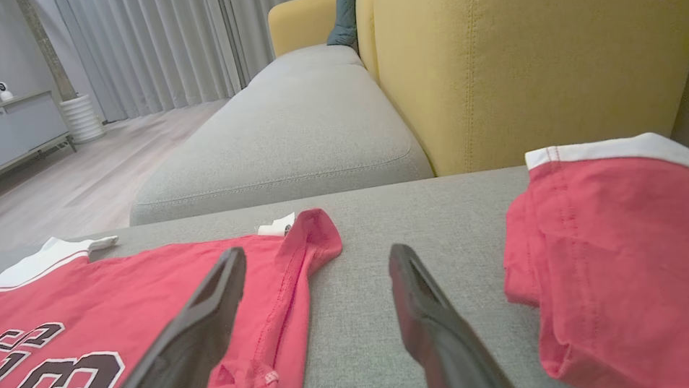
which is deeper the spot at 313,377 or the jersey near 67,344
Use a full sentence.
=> In this photo, of the spot at 313,377 and the jersey near 67,344, the more distant one is the jersey near 67,344.
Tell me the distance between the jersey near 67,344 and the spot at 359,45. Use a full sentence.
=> The actual distance between the jersey near 67,344 and the spot at 359,45 is close to 218.3cm.
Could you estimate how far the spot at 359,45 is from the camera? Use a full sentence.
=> The spot at 359,45 sits 217.1cm from the camera.
